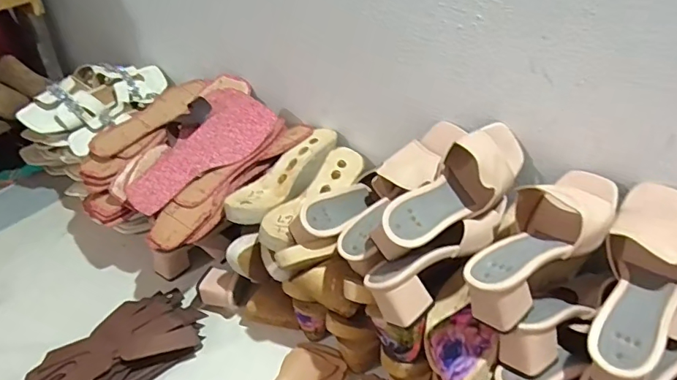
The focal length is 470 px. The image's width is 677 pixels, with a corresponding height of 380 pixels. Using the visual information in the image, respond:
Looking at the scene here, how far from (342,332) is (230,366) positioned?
193 mm

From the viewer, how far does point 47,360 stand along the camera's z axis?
636 millimetres

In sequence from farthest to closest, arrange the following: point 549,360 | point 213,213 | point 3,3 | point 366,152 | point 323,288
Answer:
point 3,3 > point 366,152 > point 213,213 > point 323,288 > point 549,360

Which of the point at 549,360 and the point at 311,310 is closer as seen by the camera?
the point at 549,360

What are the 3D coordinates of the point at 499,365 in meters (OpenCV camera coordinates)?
(0.175, 0.190, 0.510)

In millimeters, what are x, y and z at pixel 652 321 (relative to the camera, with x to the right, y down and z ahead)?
(295, 124, 442)

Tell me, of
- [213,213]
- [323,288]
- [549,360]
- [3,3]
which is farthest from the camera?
[3,3]

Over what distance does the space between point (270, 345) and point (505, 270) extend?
42.0cm

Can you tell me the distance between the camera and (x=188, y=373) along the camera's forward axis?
27.33 inches

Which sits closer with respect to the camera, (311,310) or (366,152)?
(311,310)

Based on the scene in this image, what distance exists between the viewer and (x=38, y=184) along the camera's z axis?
3.184 ft

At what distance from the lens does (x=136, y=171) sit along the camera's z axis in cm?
74.7

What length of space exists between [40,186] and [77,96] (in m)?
0.246

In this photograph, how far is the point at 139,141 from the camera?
2.535 ft

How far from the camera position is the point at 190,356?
28.08 inches

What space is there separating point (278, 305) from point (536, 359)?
0.391m

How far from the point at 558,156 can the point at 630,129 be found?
82mm

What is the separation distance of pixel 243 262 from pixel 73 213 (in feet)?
1.486

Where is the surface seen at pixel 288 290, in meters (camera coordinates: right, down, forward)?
(-0.073, 0.146, 0.684)

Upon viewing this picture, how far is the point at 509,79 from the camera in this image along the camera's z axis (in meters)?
0.575

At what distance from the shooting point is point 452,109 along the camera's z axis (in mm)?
652

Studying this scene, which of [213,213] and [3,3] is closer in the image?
[213,213]

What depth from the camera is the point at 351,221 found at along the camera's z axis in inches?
23.55
